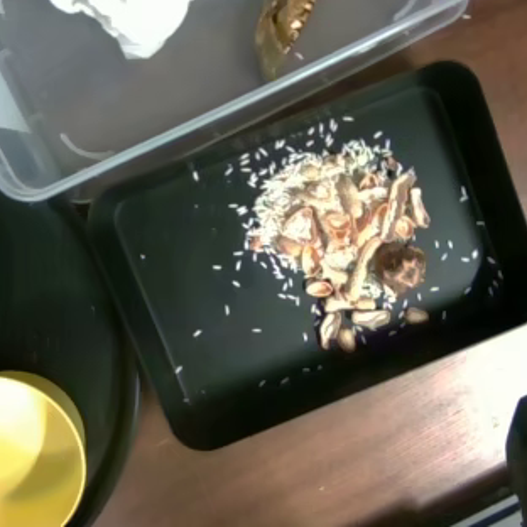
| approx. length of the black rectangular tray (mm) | 274 |
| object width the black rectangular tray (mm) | 193 |
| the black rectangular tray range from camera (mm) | 399 |
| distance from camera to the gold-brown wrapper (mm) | 359 |
